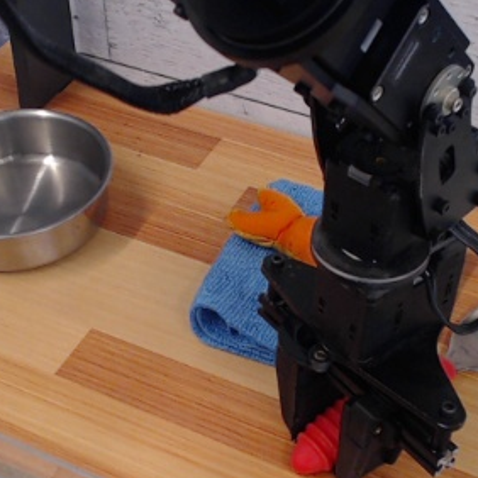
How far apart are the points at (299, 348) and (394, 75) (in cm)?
14.9
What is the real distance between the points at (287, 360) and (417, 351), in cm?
5.3
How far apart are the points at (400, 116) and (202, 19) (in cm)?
6.7
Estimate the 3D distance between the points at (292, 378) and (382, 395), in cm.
4.4
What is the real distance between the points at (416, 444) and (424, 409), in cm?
2.0
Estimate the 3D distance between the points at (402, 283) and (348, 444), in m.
0.079
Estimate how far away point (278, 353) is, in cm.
40.0
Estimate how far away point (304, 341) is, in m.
0.393
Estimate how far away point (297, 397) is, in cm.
40.7
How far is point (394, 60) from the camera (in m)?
0.265
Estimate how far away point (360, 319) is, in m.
0.348
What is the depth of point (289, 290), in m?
0.390
